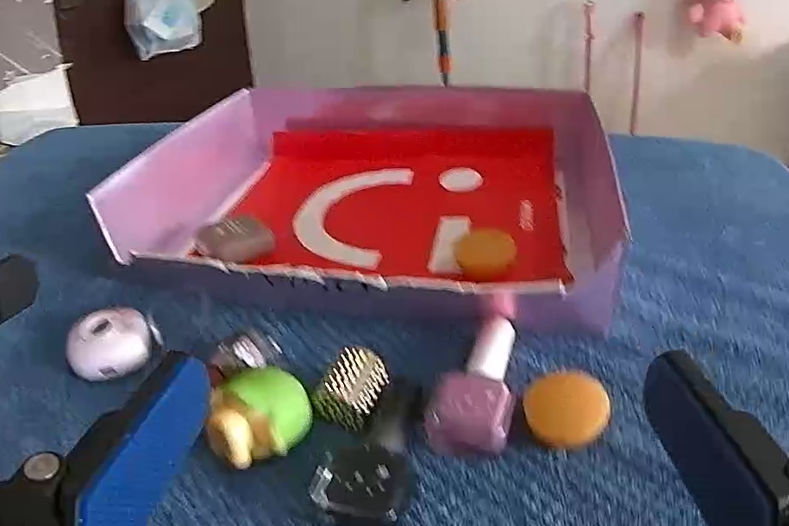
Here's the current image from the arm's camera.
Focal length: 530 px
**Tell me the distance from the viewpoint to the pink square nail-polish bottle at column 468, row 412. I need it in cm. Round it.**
21 centimetres

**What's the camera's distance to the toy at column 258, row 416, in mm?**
197 millimetres

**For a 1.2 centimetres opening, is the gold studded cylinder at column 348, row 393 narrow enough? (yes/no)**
no

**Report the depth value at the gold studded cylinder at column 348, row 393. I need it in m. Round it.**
0.22 metres

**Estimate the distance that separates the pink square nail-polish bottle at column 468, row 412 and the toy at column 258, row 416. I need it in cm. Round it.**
9 centimetres

